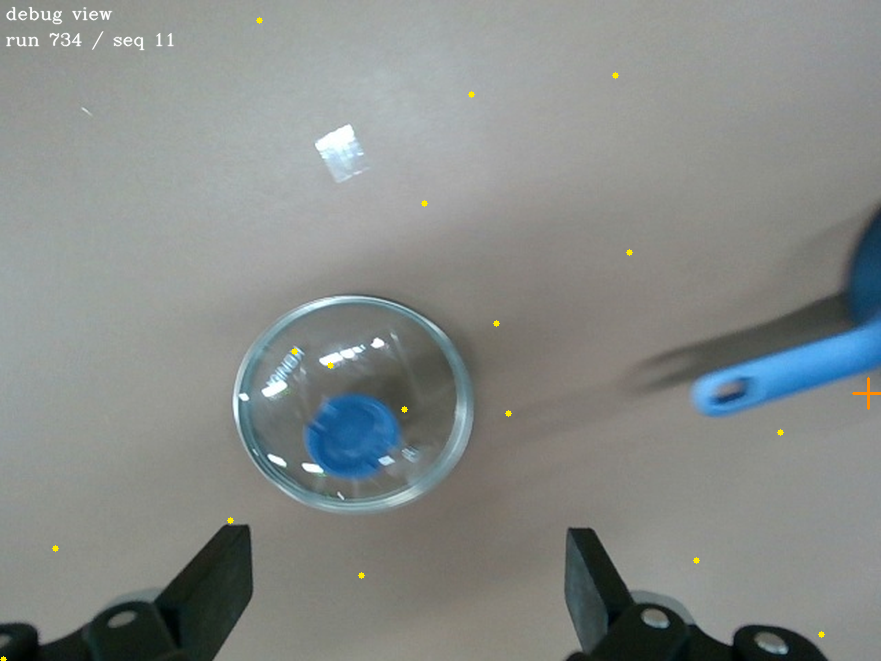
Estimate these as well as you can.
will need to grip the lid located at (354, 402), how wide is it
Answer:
7.0 inches
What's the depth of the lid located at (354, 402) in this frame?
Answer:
14.6 inches
